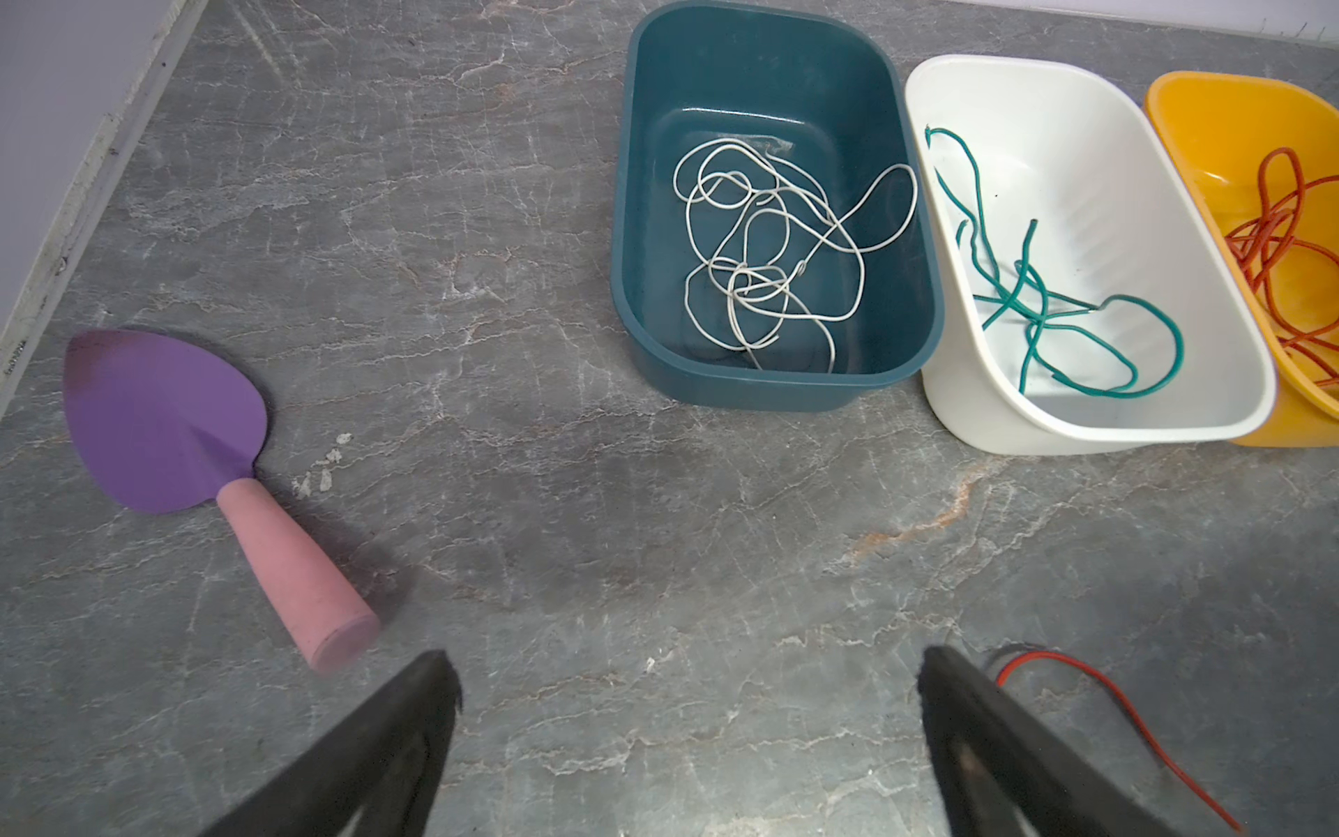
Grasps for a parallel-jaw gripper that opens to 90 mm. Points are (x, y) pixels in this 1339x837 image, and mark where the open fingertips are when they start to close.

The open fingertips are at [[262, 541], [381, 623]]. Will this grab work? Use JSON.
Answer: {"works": false, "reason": "too_narrow"}

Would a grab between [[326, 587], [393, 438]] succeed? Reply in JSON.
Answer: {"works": false, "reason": "finger_hits_object"}

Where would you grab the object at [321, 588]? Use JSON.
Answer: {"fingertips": [[263, 605], [349, 526]]}

